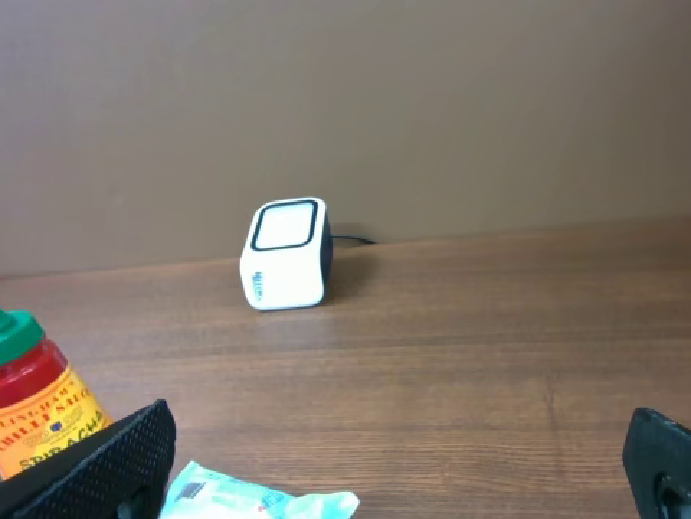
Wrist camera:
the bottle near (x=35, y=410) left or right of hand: left
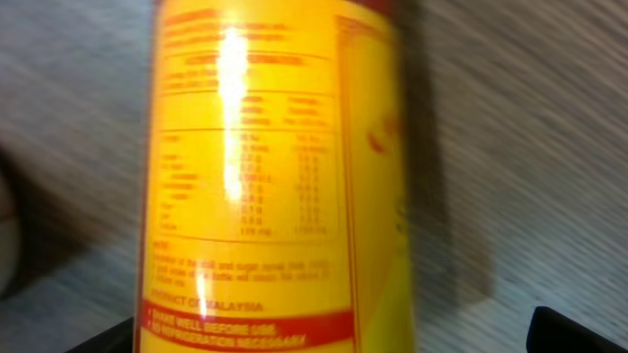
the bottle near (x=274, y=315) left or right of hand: left
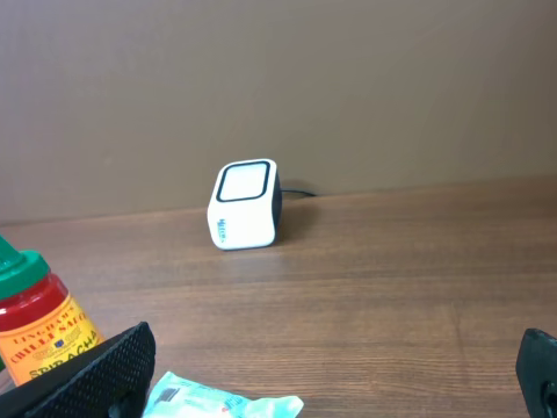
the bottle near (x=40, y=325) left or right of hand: left
